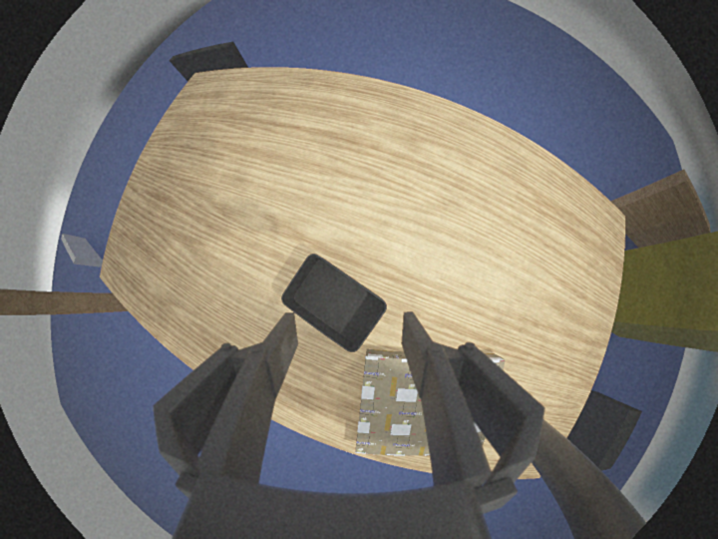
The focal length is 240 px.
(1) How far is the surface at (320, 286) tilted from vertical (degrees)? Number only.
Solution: 90
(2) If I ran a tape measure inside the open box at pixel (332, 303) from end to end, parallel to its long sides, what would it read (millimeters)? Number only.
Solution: 139
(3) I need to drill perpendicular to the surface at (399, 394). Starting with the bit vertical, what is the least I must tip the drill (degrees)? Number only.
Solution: 0
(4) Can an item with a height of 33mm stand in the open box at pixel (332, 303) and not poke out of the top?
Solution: yes
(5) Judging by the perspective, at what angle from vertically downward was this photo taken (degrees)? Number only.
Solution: 6
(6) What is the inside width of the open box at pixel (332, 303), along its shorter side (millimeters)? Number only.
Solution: 90
